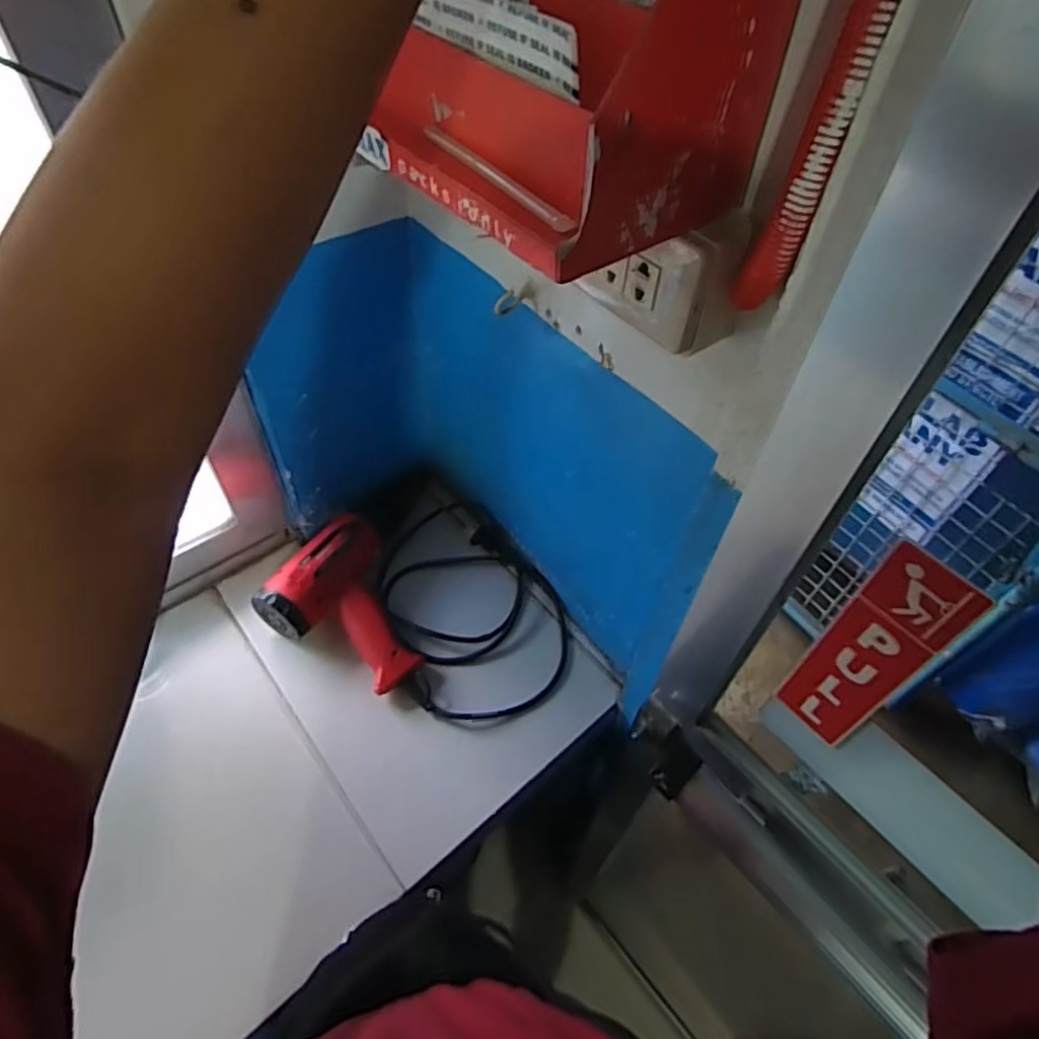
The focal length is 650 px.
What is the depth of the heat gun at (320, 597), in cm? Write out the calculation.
Endpoints: (296, 551), (417, 671)
True span ~ 19.7 cm
Span in pixels = sqrt((417 - 296)**2 + (671 - 551)**2) = 170 px
Depth = focal length * true span / span in pixels = 650 * 19.7 / 170 = 75.3 cm
